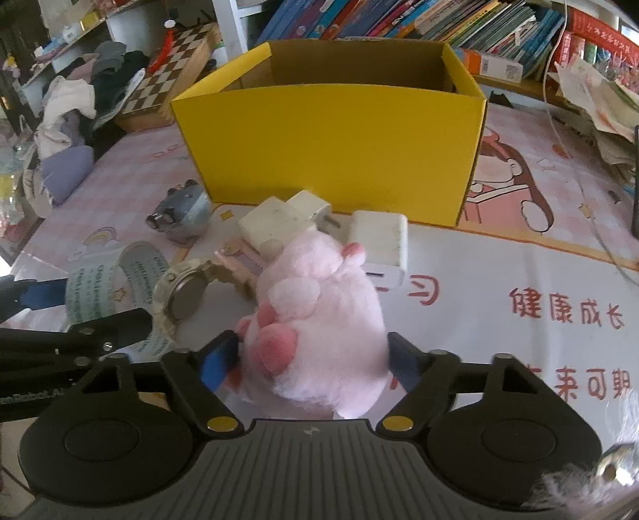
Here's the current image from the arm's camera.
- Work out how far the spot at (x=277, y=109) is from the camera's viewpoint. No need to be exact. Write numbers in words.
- Seven inches
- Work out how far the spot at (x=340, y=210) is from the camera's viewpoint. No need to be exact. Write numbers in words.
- Ten inches
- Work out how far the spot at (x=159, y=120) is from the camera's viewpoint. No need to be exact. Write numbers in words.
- Seventeen inches
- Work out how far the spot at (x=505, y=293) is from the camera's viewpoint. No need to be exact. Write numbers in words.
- Seven inches
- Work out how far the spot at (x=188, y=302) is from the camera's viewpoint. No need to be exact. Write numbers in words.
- Eight inches
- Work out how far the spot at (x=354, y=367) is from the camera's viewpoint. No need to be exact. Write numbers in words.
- Four inches
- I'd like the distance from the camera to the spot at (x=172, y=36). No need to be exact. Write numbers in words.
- Nineteen inches
